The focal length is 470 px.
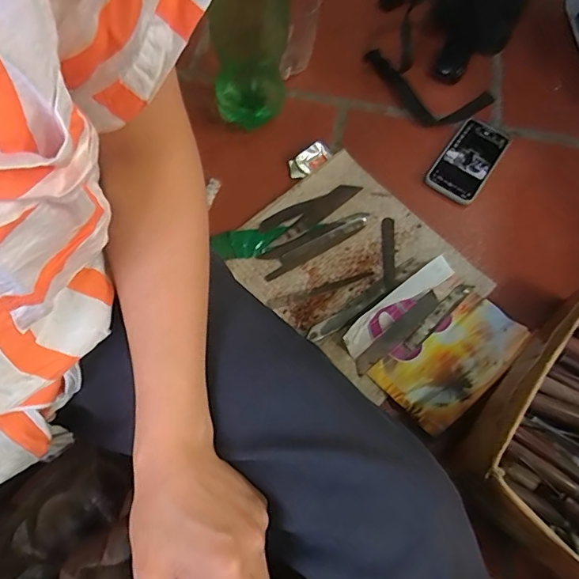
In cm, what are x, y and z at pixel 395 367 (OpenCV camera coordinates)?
(13.6, 10.0, 60.5)

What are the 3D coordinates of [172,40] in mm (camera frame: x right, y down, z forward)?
(-61, -130, 246)

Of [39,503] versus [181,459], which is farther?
[39,503]

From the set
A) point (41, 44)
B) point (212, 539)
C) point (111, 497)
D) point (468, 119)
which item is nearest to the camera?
point (41, 44)

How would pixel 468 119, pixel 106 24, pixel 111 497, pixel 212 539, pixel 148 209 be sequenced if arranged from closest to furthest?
pixel 106 24 → pixel 212 539 → pixel 148 209 → pixel 111 497 → pixel 468 119

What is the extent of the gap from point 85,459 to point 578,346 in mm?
534

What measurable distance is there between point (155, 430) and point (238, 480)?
6.4cm

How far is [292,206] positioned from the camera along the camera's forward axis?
2.258ft

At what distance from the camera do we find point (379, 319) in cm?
61.8

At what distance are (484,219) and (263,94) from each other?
1.245 ft

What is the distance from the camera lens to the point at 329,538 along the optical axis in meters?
0.295

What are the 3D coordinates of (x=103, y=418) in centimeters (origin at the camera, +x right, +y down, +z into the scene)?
(-14.2, 9.9, 35.9)

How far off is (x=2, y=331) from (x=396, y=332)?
47.8 cm

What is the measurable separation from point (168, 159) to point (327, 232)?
395mm

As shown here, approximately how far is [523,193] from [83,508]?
67.6 cm

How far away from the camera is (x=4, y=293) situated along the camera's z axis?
0.215 meters

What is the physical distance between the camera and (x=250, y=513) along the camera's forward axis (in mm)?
295

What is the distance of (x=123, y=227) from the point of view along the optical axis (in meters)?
0.303

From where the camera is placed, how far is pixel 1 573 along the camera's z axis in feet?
1.027

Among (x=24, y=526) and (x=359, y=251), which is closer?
(x=24, y=526)

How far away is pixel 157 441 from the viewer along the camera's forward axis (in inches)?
11.71

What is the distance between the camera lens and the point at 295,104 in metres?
0.737

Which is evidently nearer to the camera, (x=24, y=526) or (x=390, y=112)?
(x=24, y=526)
